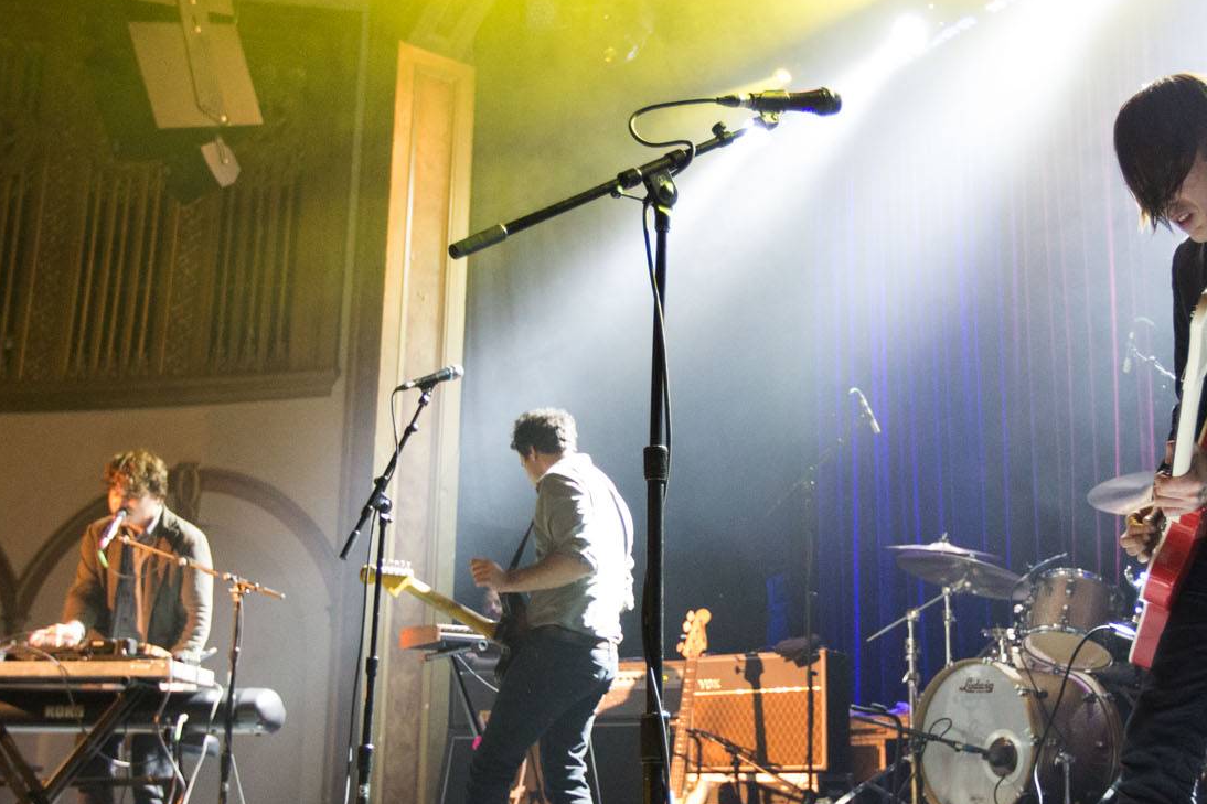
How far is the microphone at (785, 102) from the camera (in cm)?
267.4
